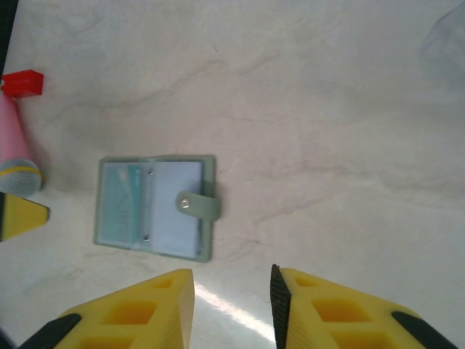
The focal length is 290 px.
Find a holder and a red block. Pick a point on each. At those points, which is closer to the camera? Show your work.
Holder: pixel (156, 207), depth ≈ 30.1 cm
Red block: pixel (22, 83), depth ≈ 41.0 cm
Compare the depths: 30.1 < 41.0
Closer: holder
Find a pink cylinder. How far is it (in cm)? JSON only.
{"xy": [14, 152], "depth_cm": 38.7}
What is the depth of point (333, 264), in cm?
23.2
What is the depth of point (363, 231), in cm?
22.5
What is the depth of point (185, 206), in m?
0.269
